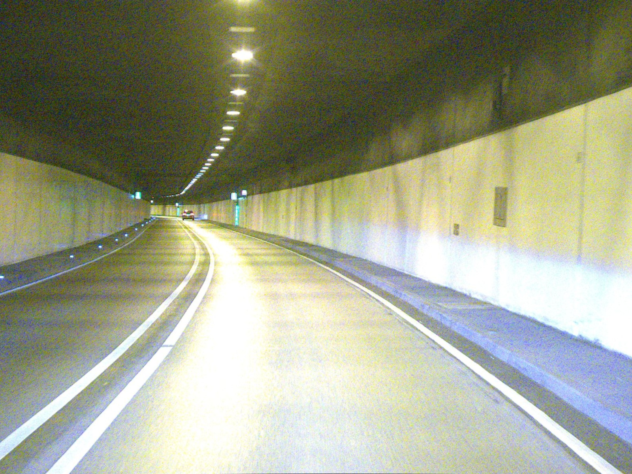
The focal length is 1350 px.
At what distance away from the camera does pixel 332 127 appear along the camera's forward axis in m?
54.3

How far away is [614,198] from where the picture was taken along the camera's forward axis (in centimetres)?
1403

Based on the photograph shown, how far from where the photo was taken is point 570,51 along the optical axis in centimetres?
1649

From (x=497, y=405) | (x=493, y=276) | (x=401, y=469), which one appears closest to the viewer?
(x=401, y=469)

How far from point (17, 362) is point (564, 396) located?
17.7 feet

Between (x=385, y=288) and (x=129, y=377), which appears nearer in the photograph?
(x=129, y=377)

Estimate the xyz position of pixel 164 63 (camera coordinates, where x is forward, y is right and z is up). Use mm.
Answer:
(31061, -3471, 3958)

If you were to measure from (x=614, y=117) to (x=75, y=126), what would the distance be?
106ft

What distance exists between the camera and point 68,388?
1151 cm

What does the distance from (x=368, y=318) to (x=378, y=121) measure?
22.0m

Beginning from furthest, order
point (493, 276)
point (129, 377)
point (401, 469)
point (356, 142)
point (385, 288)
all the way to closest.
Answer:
point (356, 142) → point (385, 288) → point (493, 276) → point (129, 377) → point (401, 469)

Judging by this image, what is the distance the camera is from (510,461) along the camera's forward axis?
8.43 m

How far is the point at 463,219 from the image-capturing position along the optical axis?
24994mm

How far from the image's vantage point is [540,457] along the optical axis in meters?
8.57

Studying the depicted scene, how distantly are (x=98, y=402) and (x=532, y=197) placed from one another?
365 inches

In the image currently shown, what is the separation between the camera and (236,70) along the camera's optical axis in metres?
32.2

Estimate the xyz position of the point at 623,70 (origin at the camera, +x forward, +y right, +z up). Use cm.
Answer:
(1394, 318, 171)

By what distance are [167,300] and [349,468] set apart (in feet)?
49.6

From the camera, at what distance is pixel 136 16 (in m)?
23.5

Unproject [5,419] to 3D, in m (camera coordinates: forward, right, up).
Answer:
(9.67, -2.21, -1.29)

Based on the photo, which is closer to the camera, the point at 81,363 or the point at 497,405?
the point at 497,405

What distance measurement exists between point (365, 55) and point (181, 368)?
16.7 metres

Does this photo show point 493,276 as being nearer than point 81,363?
No
